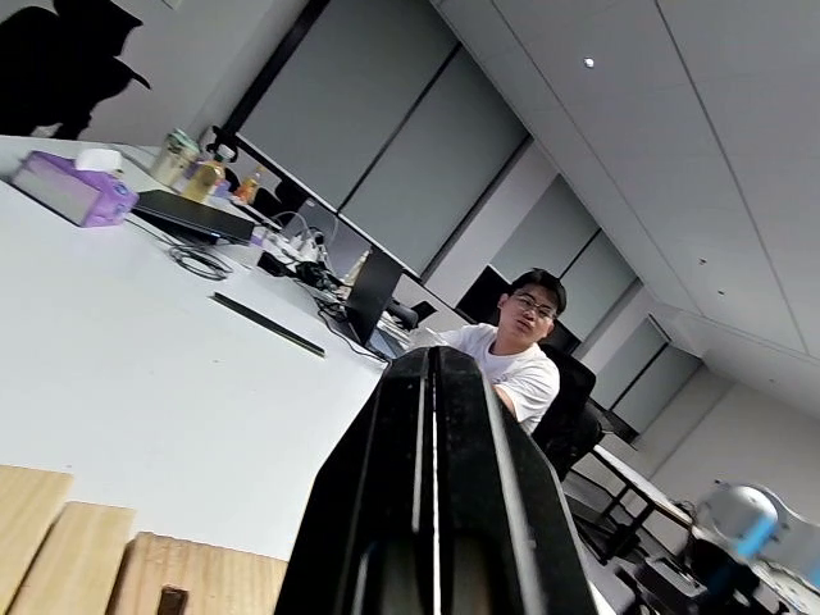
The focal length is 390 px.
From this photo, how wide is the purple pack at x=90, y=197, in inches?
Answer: Best guess: 2.7in.
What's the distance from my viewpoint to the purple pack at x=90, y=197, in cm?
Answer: Somewhere near 53.2cm.
